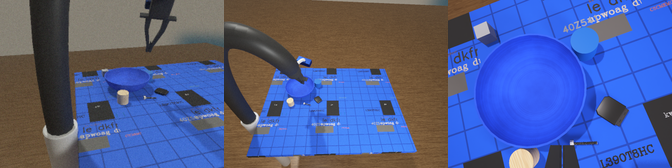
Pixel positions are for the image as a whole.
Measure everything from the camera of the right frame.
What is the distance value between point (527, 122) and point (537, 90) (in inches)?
2.38

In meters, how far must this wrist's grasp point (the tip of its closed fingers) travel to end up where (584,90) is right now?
0.134

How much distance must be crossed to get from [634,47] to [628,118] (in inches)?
5.23

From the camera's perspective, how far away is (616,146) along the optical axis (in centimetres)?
27.2

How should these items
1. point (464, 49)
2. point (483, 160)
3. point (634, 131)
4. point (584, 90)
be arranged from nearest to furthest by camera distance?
point (584, 90) < point (634, 131) < point (483, 160) < point (464, 49)

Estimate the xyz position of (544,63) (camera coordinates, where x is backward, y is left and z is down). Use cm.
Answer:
(-30.6, 3.1, -3.9)

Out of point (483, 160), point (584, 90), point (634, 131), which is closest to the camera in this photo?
point (584, 90)

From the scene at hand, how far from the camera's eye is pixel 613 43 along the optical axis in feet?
1.000

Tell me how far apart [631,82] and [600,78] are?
0.054m

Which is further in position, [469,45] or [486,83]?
[469,45]

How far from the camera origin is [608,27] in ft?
1.023

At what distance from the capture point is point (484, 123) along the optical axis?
25.0 cm

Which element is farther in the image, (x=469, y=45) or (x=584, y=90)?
(x=469, y=45)

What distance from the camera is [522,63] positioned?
308 mm

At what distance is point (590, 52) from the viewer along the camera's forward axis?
0.877ft

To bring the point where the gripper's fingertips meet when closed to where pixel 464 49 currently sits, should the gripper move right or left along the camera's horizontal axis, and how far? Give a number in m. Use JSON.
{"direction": "left", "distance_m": 0.208}

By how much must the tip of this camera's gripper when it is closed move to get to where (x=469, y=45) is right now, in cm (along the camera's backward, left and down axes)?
(-22.6, 19.7, -13.2)

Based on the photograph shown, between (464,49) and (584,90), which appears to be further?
(464,49)

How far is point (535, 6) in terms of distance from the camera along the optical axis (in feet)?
1.117

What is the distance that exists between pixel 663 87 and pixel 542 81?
0.218 m

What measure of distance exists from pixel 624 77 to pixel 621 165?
5.96 inches

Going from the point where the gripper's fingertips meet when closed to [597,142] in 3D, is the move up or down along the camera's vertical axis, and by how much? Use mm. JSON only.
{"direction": "down", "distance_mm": 53}

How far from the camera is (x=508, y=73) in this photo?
0.305 metres

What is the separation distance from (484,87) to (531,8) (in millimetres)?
194

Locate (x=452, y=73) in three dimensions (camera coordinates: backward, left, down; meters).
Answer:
(-0.336, 0.228, -0.022)

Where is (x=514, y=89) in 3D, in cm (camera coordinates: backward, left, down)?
(-30.7, 8.7, 1.0)

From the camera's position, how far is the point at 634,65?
0.959 feet
